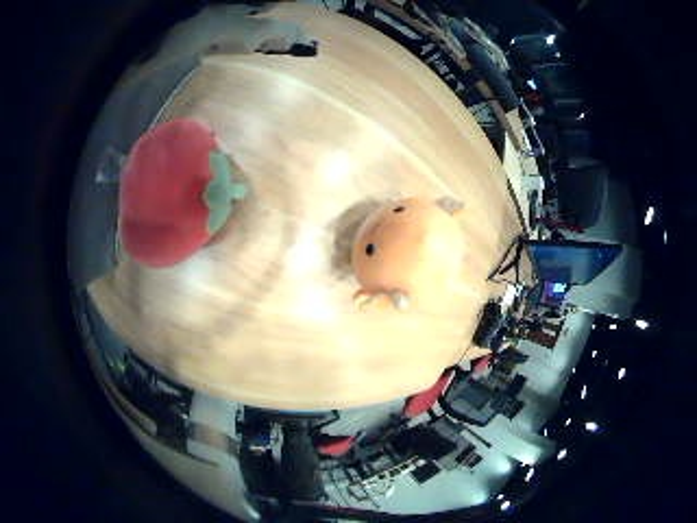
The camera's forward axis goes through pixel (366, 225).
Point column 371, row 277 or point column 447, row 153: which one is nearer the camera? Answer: point column 371, row 277
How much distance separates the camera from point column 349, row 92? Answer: 0.184m
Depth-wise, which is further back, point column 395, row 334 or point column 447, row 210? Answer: point column 395, row 334
